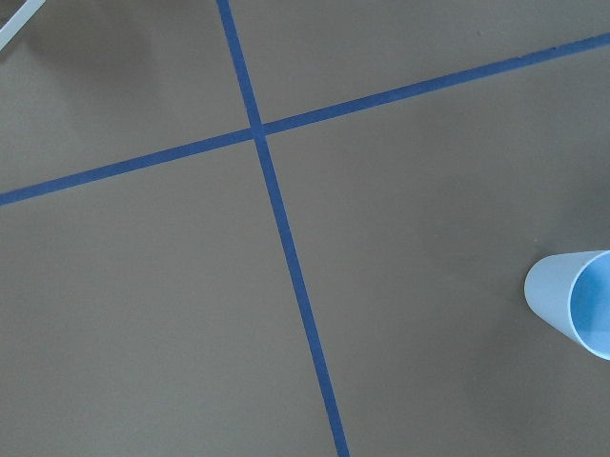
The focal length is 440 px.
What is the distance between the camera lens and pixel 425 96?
0.381m

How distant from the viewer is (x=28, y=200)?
1.254 feet

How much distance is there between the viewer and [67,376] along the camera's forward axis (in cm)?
38.7

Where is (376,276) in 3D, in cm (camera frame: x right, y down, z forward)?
(6.1, 4.0, 38.6)

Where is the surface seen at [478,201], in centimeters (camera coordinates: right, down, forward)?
(15.0, -2.6, 38.4)

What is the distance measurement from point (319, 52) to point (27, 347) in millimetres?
361

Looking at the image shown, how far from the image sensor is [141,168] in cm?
38.2

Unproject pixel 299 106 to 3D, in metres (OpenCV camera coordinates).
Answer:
(-0.005, -0.108, 0.381)

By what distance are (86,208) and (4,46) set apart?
0.157 meters

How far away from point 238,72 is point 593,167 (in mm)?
317

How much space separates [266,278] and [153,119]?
0.550 feet

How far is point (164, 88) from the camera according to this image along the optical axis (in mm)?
380

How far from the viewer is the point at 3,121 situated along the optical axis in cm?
38.0

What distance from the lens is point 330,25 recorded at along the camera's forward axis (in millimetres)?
379

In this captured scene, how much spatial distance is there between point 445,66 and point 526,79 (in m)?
0.071

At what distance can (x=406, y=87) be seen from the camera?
0.381 m

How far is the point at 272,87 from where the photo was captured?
381 millimetres

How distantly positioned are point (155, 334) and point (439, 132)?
0.302m
